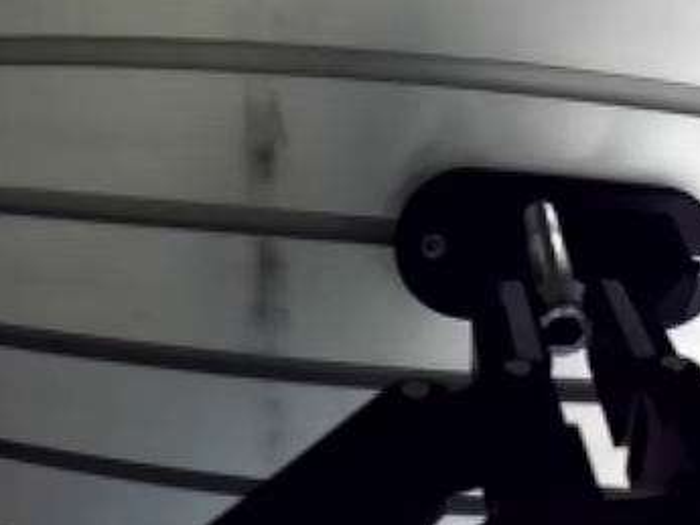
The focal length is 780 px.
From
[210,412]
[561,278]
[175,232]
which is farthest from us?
[210,412]

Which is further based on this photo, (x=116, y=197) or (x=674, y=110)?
(x=116, y=197)

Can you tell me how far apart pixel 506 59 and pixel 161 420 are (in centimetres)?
16.8

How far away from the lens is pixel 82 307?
0.25 meters

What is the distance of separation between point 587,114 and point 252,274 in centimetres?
11.4

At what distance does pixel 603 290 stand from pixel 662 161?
0.08 m

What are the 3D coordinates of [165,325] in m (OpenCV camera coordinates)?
(-0.061, 0.021, 0.253)

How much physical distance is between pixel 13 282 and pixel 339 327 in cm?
11.5

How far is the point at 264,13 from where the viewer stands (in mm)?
219

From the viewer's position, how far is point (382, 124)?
0.23 meters

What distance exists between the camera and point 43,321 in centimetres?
25.7

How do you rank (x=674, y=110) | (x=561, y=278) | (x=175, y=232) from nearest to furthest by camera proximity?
(x=561, y=278) < (x=674, y=110) < (x=175, y=232)

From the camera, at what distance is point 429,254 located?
22.7cm

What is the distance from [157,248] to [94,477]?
0.10 meters

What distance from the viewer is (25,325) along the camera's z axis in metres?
0.26

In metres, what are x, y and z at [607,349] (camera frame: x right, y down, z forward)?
(0.053, 0.018, 0.154)

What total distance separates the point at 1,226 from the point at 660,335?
0.684 feet

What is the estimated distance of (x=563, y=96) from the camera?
22.3 cm

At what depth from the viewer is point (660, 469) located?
4.68 inches

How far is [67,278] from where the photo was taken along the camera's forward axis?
0.25 metres

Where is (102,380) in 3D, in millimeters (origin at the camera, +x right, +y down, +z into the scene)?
(-88, 41, 264)

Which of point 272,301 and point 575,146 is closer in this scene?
point 575,146

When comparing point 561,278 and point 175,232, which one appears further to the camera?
point 175,232
